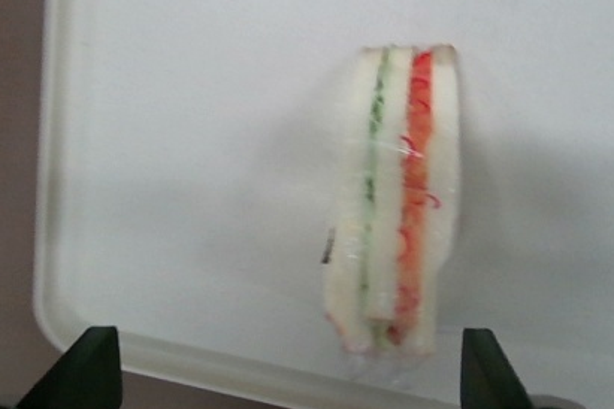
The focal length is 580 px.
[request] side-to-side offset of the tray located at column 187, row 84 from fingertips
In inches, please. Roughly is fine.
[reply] Estimate: 3 inches left.
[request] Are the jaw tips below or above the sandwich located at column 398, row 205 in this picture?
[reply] In the picture, the jaw tips are below the sandwich located at column 398, row 205.
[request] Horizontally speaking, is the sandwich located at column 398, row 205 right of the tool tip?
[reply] Yep
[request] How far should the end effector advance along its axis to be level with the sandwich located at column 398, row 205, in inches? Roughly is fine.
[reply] 3 inches.
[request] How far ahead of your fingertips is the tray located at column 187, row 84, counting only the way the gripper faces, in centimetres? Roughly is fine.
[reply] 16 centimetres ahead.
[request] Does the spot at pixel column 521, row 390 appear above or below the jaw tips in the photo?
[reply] In the photo, the spot at pixel column 521, row 390 is below the jaw tips.
